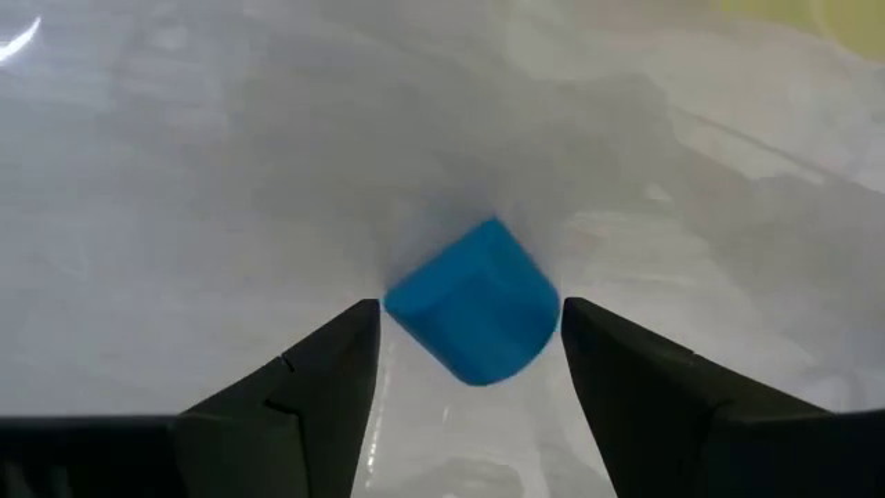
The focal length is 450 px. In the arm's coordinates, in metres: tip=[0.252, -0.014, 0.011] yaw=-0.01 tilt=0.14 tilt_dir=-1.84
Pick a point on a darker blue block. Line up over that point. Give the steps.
Darker blue block: at (472, 317)
Going straight down, the gripper lands at: (483, 316)
Error right in the picture ≈ -0.003 m
Error up in the picture ≈ 0.000 m
Picture right, in the arm's axes = (cos(yaw), sin(yaw)) = (cos(-0.01), sin(-0.01)) = (1.000, -0.010)
Picture up, in the arm's axes = (-sin(yaw), cos(yaw)) = (0.010, 1.000)
Move = error right × picture right + error up × picture up = -0.003 × (1.000, -0.010) + 0.000 × (0.010, 1.000) = (-0.003, 0.000) m
Goal = tip + move = (0.252, -0.014) + (-0.003, 0.000) = (0.249, -0.014) m
Distance to move = √((-0.003)² + 0.000²) = 0.003 m
Already lined up (within 0.02 m)? 0.003 < 0.02, so yes
